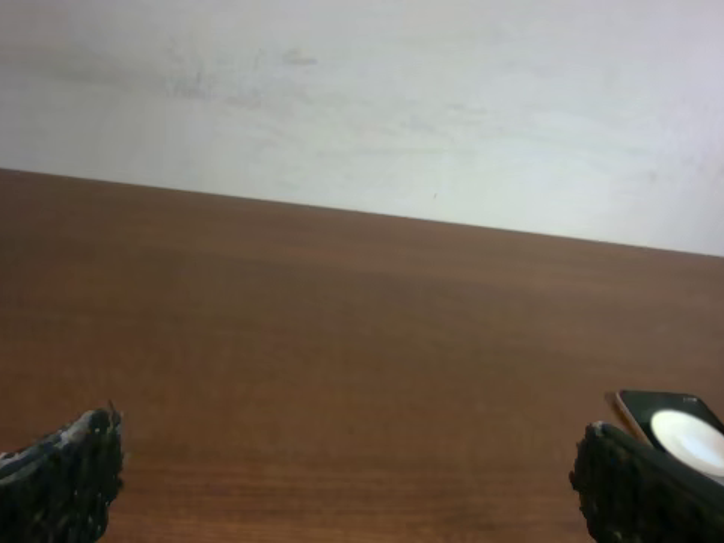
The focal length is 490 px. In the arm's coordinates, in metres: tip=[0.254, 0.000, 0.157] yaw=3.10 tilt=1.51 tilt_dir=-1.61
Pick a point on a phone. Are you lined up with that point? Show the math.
Phone: pixel (670, 420)
Where the gripper would land if lowered vertically: below the image
Gap right in the image: about 0.252 m
Gap up in the image: about 0.194 m
Image right, in the arm's axes = (cos(yaw), sin(yaw)) = (cos(3.10), sin(3.10)) = (-0.999, 0.042)
Image up, in the arm's axes = (-sin(yaw), cos(yaw)) = (-0.042, -0.999)
Move = gap right * image right + gap up * image up = 0.252 * (-0.999, 0.042) + 0.194 * (-0.042, -0.999) = (-0.260, -0.183) m
New position = tip + move = (0.254, 0.000) + (-0.260, -0.183) = (-0.006, -0.183) m
Length of the move = sqrt((-0.260)^2 + (-0.183)^2) = 0.318 m
Lined up (within 0.02 m)? 0.318 >= 0.02, so no
